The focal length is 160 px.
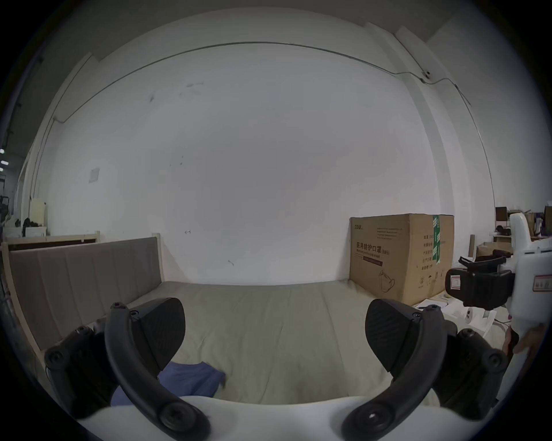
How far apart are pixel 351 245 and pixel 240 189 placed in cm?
95.6

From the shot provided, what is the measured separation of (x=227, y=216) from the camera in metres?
1.14

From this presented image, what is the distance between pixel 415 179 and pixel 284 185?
4.548 ft

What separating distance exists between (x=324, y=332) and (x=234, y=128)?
1442 millimetres

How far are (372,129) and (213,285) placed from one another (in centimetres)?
191.6

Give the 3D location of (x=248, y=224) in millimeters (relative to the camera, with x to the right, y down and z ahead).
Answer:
(-195, 26, 1151)

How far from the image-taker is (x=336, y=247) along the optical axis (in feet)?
3.93

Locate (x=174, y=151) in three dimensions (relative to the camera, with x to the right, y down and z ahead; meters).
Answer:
(-0.846, -0.582, 1.105)

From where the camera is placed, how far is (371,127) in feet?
3.98

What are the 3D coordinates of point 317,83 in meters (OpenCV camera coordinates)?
(0.405, -1.347, 1.188)

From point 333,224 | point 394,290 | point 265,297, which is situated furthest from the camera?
point 333,224

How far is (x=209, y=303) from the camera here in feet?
2.58

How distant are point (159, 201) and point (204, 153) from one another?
1.737 ft

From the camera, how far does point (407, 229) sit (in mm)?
618

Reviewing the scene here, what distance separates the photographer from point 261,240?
3.789 ft

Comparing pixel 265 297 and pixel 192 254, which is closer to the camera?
pixel 265 297

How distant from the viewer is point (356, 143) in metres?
1.21

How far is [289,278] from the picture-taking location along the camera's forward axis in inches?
45.71

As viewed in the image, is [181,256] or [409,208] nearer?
[181,256]

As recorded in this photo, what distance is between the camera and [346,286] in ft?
3.37

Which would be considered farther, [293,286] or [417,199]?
[417,199]

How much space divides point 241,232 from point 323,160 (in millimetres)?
833

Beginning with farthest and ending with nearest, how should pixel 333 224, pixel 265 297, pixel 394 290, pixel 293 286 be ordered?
pixel 333 224
pixel 293 286
pixel 265 297
pixel 394 290
